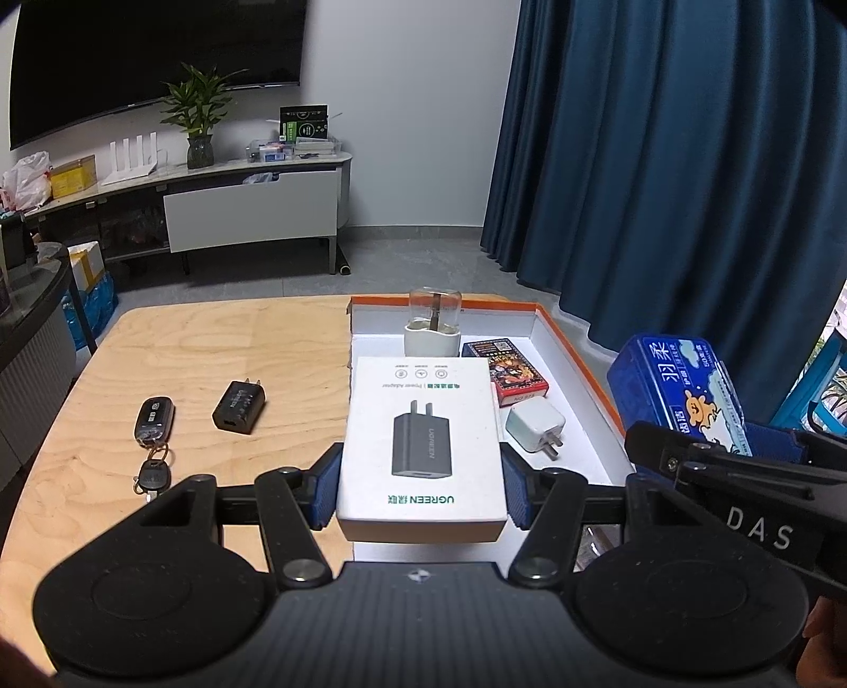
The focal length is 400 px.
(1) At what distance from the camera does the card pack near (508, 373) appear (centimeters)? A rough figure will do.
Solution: 38cm
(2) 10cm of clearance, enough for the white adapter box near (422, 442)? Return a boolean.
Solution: true
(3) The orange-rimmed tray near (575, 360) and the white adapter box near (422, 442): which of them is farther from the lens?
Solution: the orange-rimmed tray
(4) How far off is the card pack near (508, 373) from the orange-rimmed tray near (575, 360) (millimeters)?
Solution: 74mm
